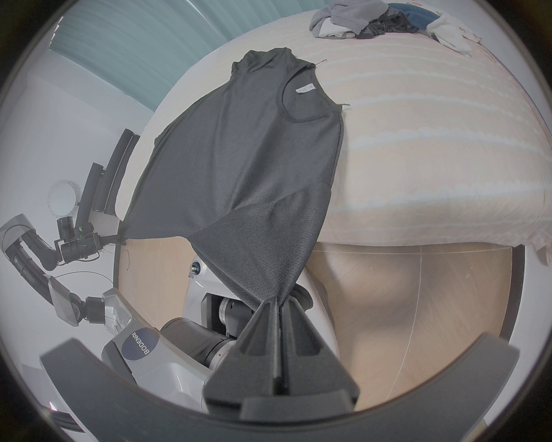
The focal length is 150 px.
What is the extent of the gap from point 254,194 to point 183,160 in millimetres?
236

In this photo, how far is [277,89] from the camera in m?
0.230

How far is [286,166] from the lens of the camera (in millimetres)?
179

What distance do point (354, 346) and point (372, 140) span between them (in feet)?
2.054

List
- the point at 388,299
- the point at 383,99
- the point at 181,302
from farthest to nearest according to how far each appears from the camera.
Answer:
the point at 181,302 > the point at 388,299 > the point at 383,99

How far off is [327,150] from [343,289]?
478 mm

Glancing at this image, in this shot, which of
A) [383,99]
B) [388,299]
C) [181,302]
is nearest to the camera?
[383,99]

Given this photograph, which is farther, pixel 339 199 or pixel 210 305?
pixel 210 305

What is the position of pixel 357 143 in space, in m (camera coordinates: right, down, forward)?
(0.098, -0.093, 0.152)

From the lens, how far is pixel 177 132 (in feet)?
1.184

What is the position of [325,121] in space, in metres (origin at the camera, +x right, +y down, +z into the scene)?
(0.067, -0.135, 0.173)

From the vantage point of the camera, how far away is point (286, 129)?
19.5 centimetres

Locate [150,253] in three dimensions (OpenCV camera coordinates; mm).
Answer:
(-1150, 295, 1100)

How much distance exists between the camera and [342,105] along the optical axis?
0.561 ft

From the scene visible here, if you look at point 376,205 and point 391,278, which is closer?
point 376,205

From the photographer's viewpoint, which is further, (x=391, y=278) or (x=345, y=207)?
(x=391, y=278)

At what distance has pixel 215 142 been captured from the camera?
0.256 metres

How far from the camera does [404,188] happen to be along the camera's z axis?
0.128 m

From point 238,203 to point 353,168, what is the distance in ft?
0.488

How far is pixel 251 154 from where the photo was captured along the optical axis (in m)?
0.202

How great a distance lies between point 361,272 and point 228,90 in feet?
2.249

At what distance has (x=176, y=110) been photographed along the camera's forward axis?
469 mm

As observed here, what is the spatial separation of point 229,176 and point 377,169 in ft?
0.653
